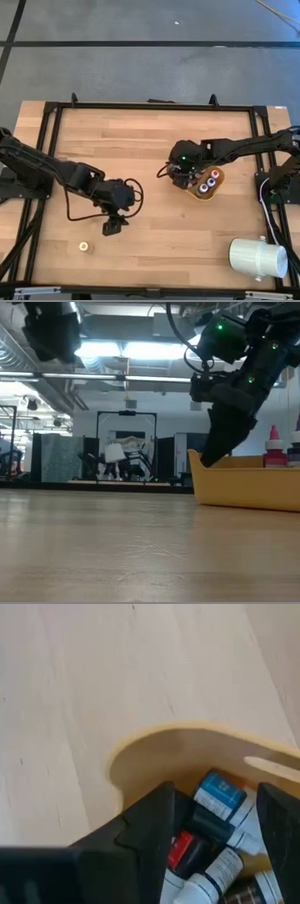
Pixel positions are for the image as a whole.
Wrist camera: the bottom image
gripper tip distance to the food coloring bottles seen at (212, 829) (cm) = 4.2
